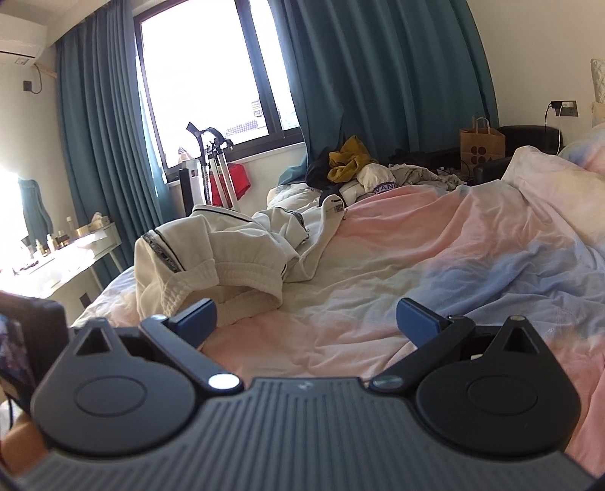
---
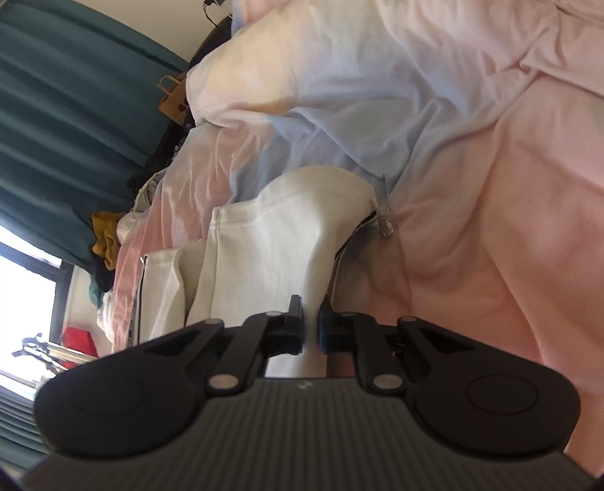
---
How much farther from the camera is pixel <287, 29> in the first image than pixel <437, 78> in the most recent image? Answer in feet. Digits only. 3.9
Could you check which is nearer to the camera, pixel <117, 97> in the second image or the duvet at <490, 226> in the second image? duvet at <490, 226> in the second image
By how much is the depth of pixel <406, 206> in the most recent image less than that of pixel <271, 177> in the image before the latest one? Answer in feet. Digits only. 5.3
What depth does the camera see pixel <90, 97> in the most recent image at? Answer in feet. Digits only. 3.8
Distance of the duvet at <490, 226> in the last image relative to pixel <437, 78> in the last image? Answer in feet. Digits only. 0.4
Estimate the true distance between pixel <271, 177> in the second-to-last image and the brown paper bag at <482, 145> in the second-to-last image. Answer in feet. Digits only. 4.5
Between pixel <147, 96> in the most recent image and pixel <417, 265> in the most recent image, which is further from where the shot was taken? pixel <147, 96> in the most recent image
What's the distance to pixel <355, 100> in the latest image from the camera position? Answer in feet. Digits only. 0.8
